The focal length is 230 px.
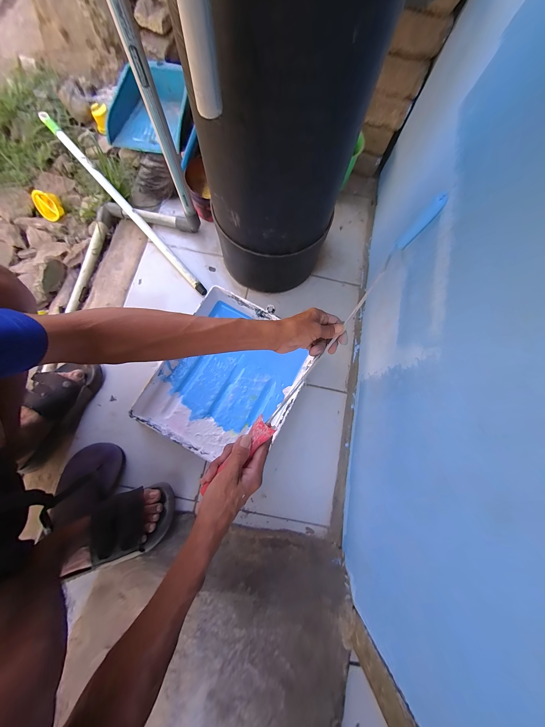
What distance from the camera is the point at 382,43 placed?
0.749 ft

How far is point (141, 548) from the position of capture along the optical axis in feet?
1.457

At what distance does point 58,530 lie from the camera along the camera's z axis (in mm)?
414

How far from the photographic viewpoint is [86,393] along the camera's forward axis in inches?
21.06

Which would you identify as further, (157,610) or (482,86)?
(482,86)

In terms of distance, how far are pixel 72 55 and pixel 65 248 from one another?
2.320 feet

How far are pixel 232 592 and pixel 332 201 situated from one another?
2.350 feet

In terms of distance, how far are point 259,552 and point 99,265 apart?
0.807 meters

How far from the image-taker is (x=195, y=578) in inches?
10.70

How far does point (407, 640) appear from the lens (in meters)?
0.322

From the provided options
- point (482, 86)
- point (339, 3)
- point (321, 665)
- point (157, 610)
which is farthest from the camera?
point (321, 665)

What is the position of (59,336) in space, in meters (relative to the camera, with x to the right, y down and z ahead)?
(-0.223, -0.028, 0.244)

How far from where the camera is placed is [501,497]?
0.371 metres

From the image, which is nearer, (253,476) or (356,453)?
(253,476)

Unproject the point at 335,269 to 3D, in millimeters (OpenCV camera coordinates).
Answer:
(176, -261, 650)

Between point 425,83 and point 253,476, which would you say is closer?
point 253,476

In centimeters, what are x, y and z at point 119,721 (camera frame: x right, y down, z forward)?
(-14.8, 34.5, 22.5)

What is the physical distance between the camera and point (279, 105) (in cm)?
25.7

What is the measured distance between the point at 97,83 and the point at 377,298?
1251 millimetres

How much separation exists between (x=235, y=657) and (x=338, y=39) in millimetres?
800

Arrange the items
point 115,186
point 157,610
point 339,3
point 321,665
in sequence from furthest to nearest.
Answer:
point 115,186, point 321,665, point 157,610, point 339,3

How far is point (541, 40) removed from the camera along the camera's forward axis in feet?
0.949

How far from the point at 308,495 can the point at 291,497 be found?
0.128ft
